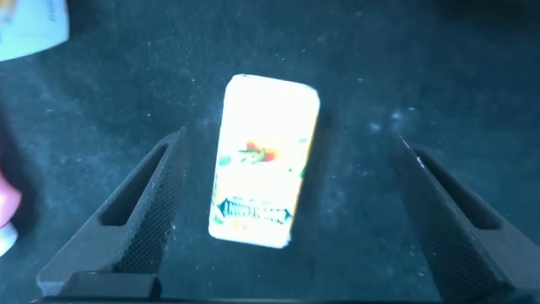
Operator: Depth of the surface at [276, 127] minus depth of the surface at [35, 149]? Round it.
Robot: -5cm
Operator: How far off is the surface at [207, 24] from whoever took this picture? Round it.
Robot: 14cm
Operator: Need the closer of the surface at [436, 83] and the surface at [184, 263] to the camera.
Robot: the surface at [436, 83]
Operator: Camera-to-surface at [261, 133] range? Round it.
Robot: 12cm
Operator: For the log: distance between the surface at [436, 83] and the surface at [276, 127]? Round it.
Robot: 9cm
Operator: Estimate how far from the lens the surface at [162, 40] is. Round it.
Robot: 14cm
